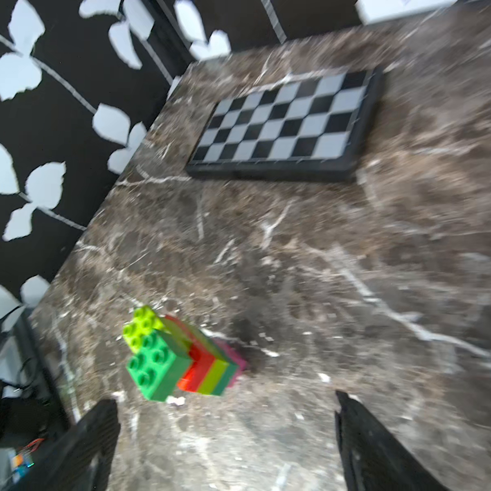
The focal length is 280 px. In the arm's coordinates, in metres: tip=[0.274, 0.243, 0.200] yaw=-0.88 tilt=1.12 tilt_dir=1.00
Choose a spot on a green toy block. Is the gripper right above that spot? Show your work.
Green toy block: pixel (184, 361)
Spot straight below the gripper: (345, 429)
Gap right in the picture ≈ -0.068 m
Gap up in the picture ≈ 0.034 m
Picture right, in the arm's axes = (cos(yaw), sin(yaw)) = (cos(-0.88), sin(-0.88)) = (0.637, -0.771)
Picture up, in the arm's axes = (-sin(yaw), cos(yaw)) = (0.771, 0.637)
Move = gap right × picture right + gap up × picture up = -0.068 × (0.637, -0.771) + 0.034 × (0.771, 0.637) = (-0.017, 0.074) m
Target = tip + move = (0.274, 0.243) + (-0.017, 0.074) = (0.257, 0.317) m
Length of the move = √((-0.017)² + 0.074²) = 0.076 m
Lined up (within 0.02 m)? 0.076 ≥ 0.02, so no
